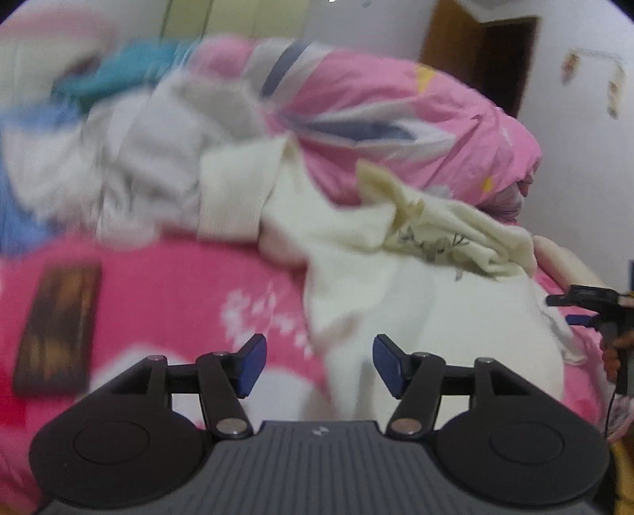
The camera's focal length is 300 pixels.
Query: Which is farther from the spot the photo was taken from, the point at [184, 312] or the point at [201, 212]? Format: JSON
Result: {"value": "point at [201, 212]"}
Query: From this vantage point, how far off is the point at [214, 59]? Answer in millimetres. Format: JSON
Result: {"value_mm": 443}
Query: Between the point at [489, 367] and the point at [211, 85], how much farther out is the latter? Answer in millimetres. Format: JSON
Result: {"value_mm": 277}
Query: Need depth of the point at [521, 409] from the camera. Answer in millimetres. Format: JSON
Result: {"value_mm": 58}
Query: How far is the point at [333, 33] from where the picture was taken? Answer in millimetres. Format: JSON
Result: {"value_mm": 1813}
